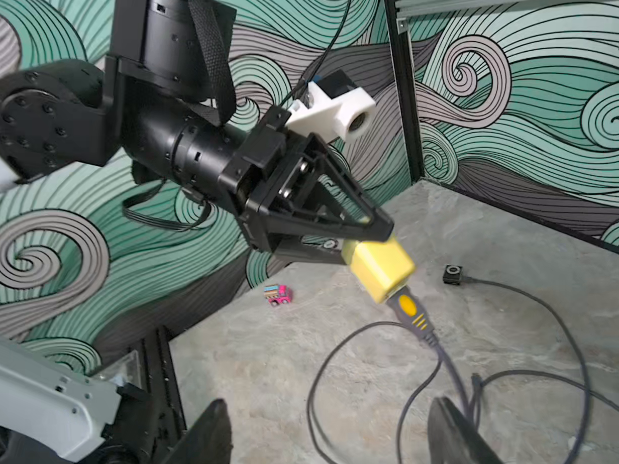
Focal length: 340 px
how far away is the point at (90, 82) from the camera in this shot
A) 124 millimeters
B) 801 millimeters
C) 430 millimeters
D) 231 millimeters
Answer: D
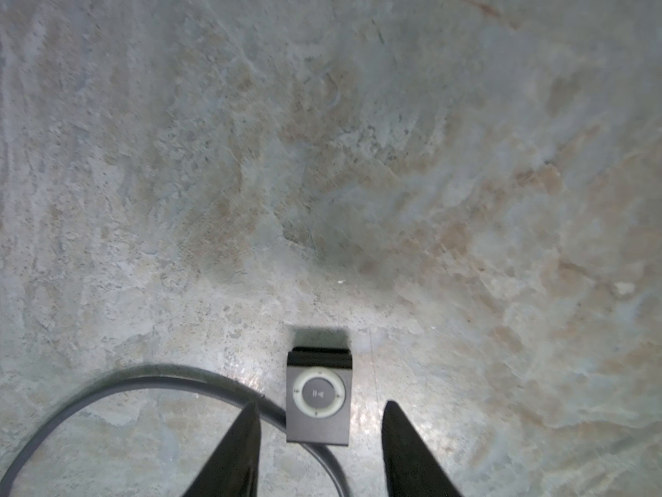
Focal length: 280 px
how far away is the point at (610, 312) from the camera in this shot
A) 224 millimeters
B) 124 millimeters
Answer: B
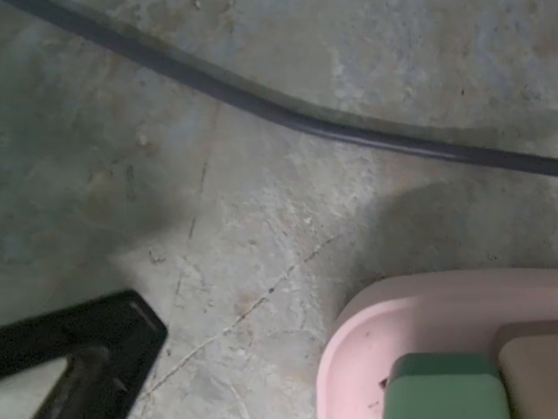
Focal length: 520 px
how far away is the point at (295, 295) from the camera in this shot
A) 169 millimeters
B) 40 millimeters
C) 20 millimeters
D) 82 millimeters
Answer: A
